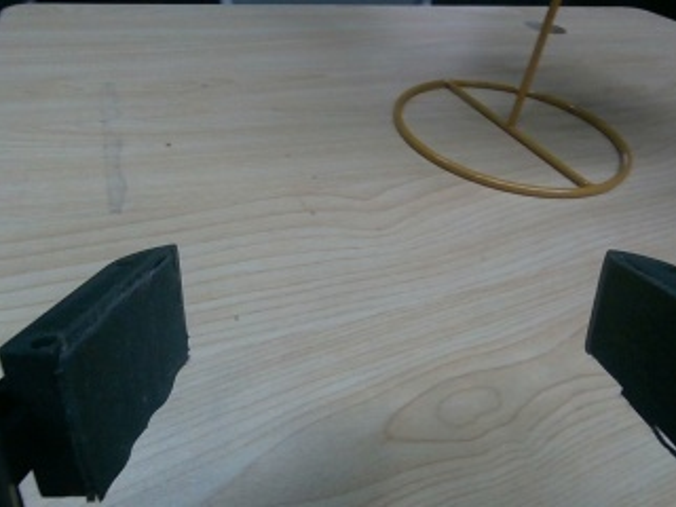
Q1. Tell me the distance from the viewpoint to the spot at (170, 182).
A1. 23.8 cm

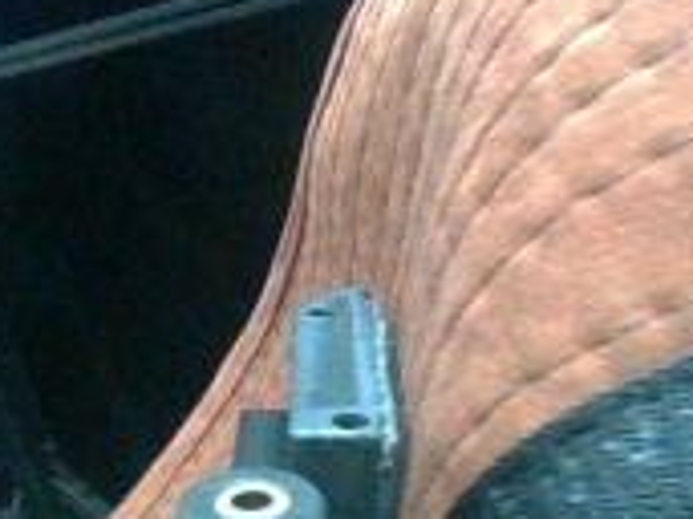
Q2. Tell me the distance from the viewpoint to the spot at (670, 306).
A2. 7.3 cm

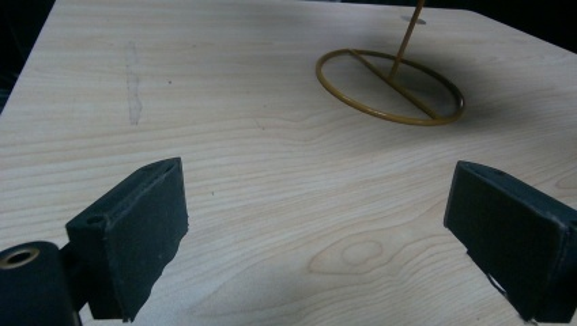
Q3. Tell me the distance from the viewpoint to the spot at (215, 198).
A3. 17.1 cm

